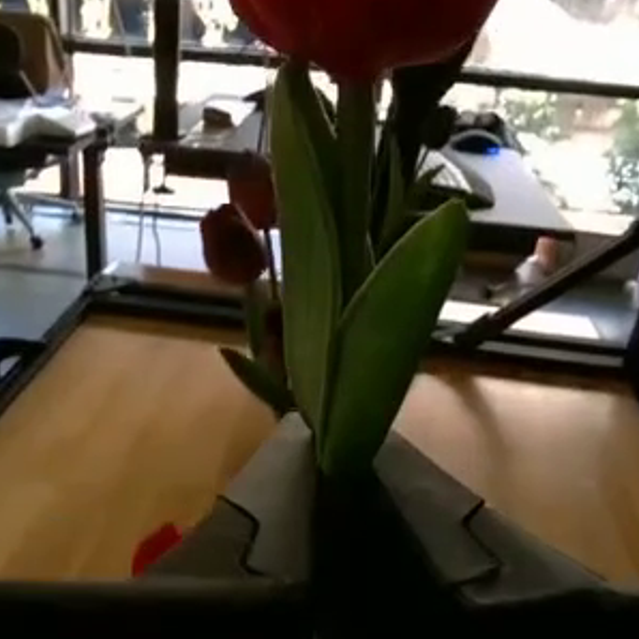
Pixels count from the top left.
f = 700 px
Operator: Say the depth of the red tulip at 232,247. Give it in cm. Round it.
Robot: 35
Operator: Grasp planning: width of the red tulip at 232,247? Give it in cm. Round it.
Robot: 3
